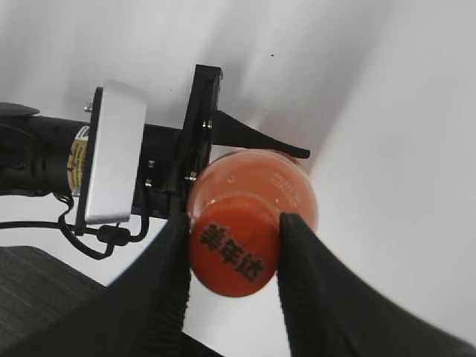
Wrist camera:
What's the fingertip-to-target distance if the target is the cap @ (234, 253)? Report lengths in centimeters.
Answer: 1.3
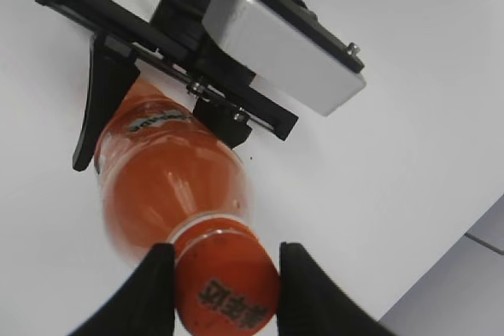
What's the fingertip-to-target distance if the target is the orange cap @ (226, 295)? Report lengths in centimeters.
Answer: 1.4
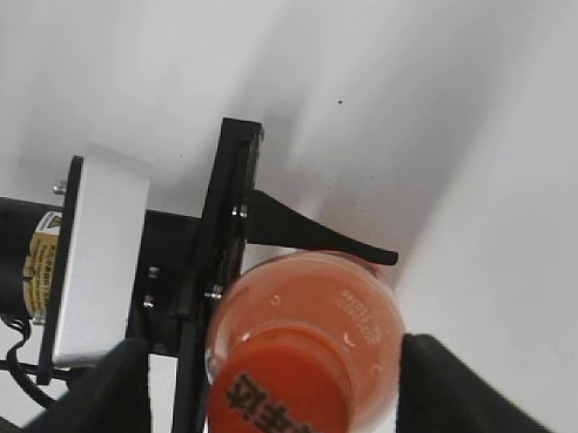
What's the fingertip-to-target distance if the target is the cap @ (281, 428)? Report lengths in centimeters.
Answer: 1.1
